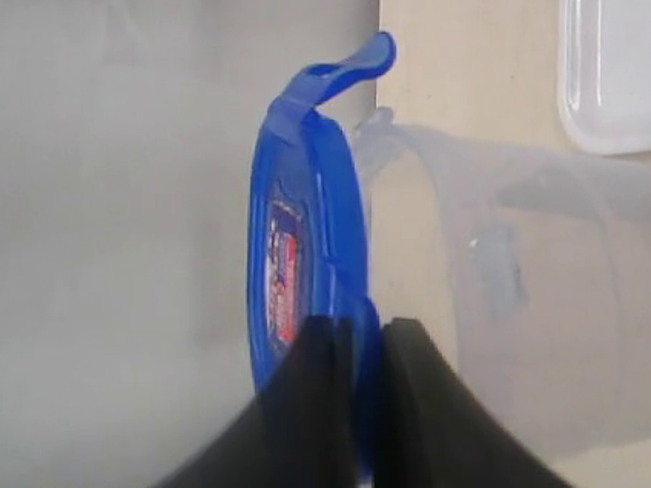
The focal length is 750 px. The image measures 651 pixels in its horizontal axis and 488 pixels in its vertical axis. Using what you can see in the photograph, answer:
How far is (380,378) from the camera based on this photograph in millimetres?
99

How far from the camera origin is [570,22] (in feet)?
1.111

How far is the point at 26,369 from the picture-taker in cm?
46.7

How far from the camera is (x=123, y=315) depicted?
0.488 m

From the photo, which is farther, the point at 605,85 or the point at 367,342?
the point at 605,85

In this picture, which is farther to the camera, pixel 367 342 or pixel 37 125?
pixel 37 125

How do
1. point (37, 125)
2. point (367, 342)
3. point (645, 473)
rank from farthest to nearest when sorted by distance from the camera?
1. point (37, 125)
2. point (645, 473)
3. point (367, 342)

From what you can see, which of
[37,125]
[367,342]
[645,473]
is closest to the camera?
[367,342]

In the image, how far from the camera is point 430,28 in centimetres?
46.1

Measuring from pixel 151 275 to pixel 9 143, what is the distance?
11.4 cm

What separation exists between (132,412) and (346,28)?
11.60 inches

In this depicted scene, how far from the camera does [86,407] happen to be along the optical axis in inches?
18.94

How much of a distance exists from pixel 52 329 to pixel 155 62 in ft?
0.580

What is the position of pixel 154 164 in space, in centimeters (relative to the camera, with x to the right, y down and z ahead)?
(-10.9, -5.1, 49.0)

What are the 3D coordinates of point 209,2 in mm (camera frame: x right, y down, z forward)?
(-76, -159, 497)

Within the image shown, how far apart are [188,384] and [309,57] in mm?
235

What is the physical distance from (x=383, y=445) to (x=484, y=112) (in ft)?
1.114

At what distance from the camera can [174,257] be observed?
49.8 cm

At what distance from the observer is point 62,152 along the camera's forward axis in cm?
47.0

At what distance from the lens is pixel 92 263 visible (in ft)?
1.571

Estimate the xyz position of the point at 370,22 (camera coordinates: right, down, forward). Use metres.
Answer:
(0.033, -0.160, 0.538)

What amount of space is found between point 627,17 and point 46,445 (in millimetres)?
398

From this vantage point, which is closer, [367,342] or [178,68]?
[367,342]
